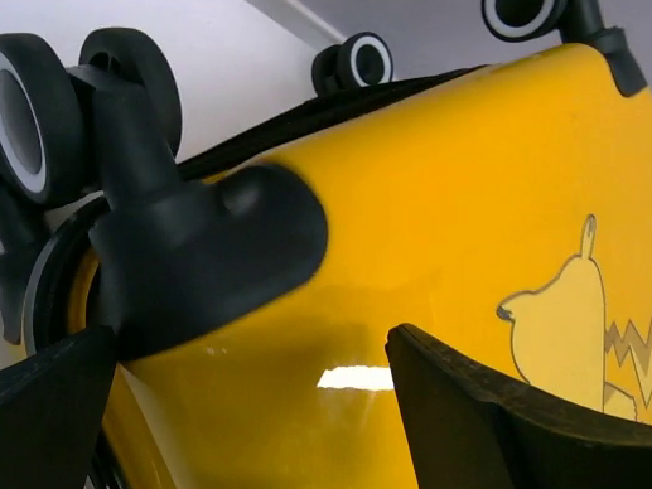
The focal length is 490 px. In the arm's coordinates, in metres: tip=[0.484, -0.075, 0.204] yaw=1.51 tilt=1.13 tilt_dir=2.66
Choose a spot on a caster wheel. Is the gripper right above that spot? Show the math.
Caster wheel: at (122, 51)
Going straight down, the gripper lands at: (251, 323)
Gap right in the picture ≈ -0.033 m
Gap up in the picture ≈ 0.083 m
Picture right, in the arm's axes = (cos(yaw), sin(yaw)) = (cos(1.51), sin(1.51)) = (0.061, 0.998)
Picture up, in the arm's axes = (-sin(yaw), cos(yaw)) = (-0.998, 0.061)
Move = gap right × picture right + gap up × picture up = -0.033 × (0.061, 0.998) + 0.083 × (-0.998, 0.061) = (-0.085, -0.028) m
Target = tip + move = (0.484, -0.075) + (-0.085, -0.028) = (0.399, -0.103) m
Distance to move = √((-0.085)² + (-0.028)²) = 0.089 m
Lined up (within 0.02 m)? 0.089 ≥ 0.02, so no
